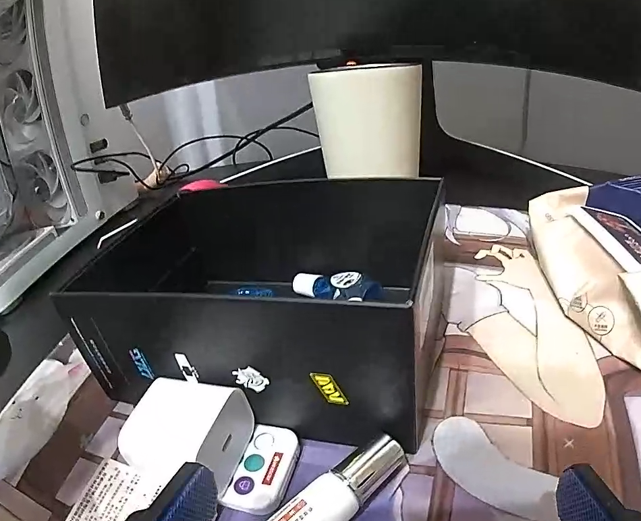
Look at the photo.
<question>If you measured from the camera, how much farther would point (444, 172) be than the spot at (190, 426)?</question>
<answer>Around 0.30 m deeper.</answer>
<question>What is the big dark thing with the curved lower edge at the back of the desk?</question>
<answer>A monitor</answer>
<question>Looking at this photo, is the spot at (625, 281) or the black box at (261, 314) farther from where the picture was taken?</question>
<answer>The spot at (625, 281).</answer>
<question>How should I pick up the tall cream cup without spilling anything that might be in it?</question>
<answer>Grip it gently around its sides and keep it upright as you lift.</answer>
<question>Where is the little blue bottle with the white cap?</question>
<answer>Inside the open black box</answer>
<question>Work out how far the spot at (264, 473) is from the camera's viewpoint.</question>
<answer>0.15 m.</answer>
